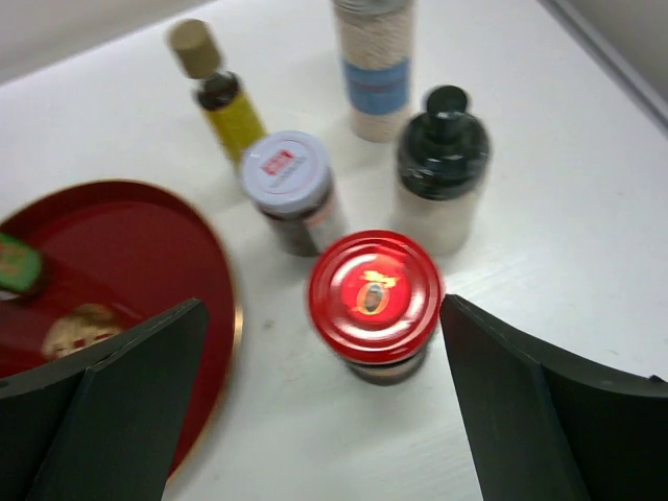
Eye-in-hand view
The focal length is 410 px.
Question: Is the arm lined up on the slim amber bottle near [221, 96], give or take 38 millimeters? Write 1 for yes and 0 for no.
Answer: 0

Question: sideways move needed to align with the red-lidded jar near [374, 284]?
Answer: 24 millimeters right

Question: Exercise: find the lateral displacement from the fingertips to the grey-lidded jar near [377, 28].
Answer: 35 millimeters right

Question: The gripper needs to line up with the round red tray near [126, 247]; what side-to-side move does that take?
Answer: 190 millimeters left

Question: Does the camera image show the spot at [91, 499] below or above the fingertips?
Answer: below

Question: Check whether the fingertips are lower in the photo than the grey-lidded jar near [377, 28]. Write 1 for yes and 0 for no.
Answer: 1

